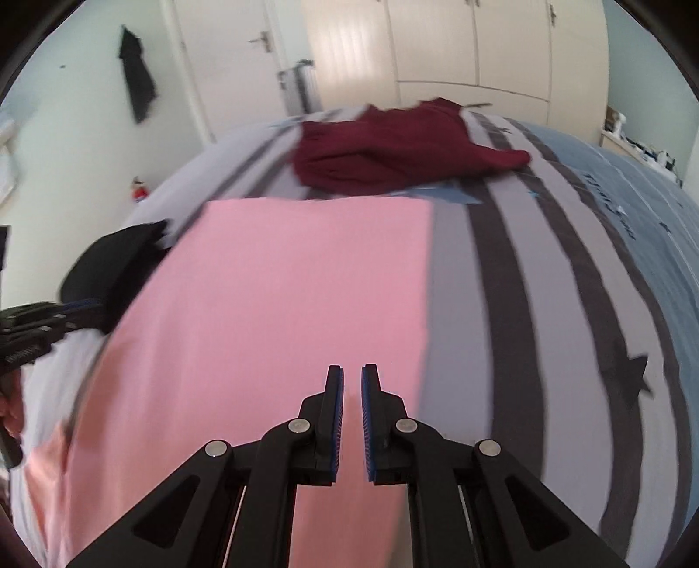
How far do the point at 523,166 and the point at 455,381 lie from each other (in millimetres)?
346

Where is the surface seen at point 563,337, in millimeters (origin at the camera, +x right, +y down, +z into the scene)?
(144, 23, 140)

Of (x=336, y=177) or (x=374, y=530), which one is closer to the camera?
(x=374, y=530)

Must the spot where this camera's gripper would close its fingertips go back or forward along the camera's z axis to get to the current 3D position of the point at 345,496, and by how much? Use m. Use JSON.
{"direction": "back", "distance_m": 0.022}

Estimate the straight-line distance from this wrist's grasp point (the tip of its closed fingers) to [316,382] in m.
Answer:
0.030

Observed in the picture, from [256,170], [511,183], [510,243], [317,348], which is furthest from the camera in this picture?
[256,170]

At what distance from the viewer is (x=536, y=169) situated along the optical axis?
29.2cm

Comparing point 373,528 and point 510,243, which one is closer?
point 373,528

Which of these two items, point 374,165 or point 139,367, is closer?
point 139,367

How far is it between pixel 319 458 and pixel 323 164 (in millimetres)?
333

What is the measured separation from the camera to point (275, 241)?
236 mm

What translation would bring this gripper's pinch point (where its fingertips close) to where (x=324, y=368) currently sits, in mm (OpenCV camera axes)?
(-16, 1, 25)

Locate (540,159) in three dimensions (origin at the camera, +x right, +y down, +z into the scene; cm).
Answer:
(31.5, -23.9, 31.7)

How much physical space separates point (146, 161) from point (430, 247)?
2122mm

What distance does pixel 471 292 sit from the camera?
0.176m

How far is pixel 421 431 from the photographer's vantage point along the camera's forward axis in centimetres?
7.3

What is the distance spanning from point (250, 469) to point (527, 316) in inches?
7.08

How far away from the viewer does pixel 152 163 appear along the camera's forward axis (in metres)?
1.367

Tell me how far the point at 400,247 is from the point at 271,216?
143mm

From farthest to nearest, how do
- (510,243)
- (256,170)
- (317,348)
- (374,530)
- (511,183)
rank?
(256,170)
(511,183)
(510,243)
(317,348)
(374,530)

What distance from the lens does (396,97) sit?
1028 millimetres

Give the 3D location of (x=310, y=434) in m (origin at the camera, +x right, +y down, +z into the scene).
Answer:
(-0.012, 0.039, 0.074)

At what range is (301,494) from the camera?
0.109 meters

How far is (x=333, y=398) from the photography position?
0.302 ft

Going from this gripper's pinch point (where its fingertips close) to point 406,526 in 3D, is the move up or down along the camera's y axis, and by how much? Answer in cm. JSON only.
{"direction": "down", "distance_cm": 6.8}

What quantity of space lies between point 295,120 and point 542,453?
2.710 feet

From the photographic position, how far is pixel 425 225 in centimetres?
22.5
